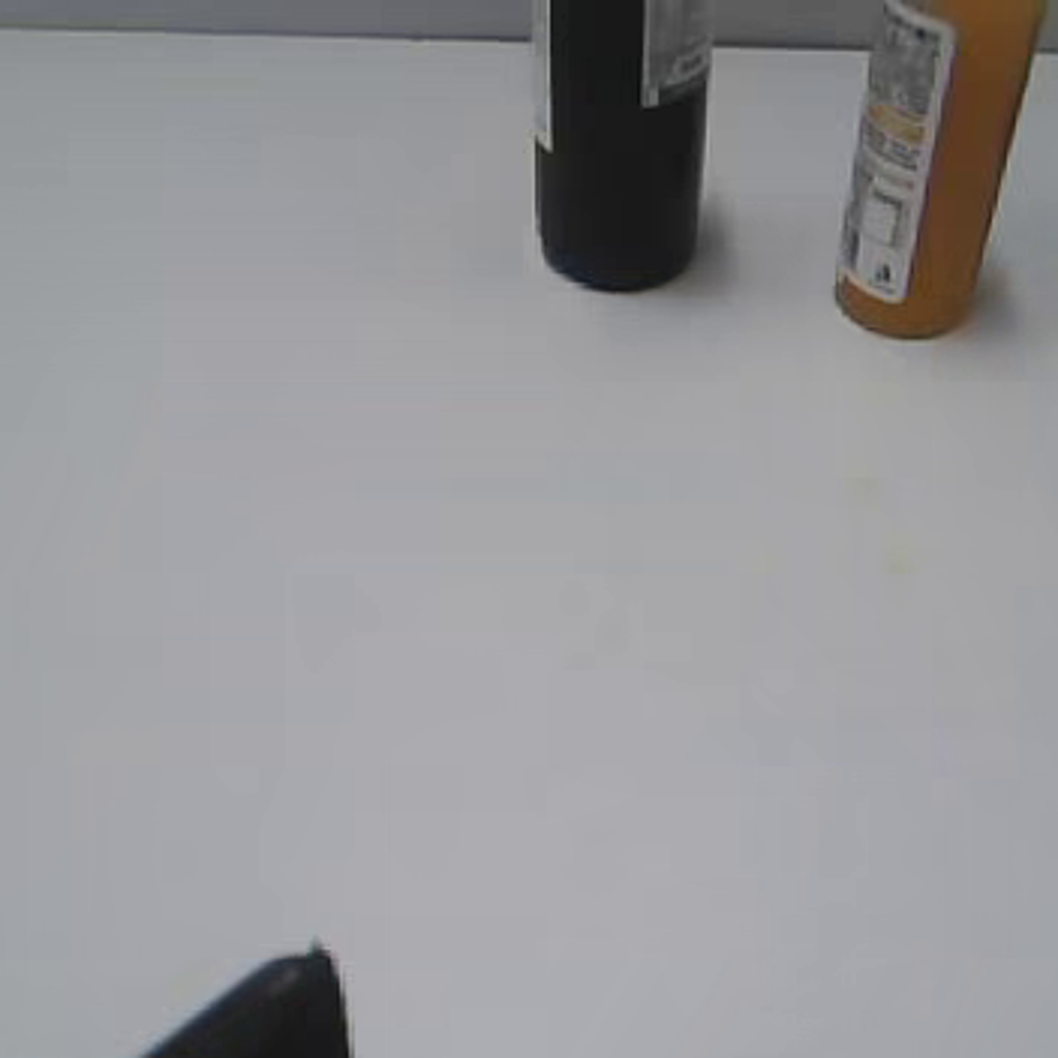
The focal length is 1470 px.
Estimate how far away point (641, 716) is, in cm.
40.8
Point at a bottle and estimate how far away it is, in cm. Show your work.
Position in the image: (951, 64)
Edges: (860, 141), (1003, 175)
Apparent size = √((1003 − 860)² + (175 − 141)²) = 147 px
Actual size ≈ 4.9 cm
Depth = focal length × actual size / apparent size = 1470 × 4.9 / 147 = 49.0 cm
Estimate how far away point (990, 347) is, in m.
0.533
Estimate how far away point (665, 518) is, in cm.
46.1
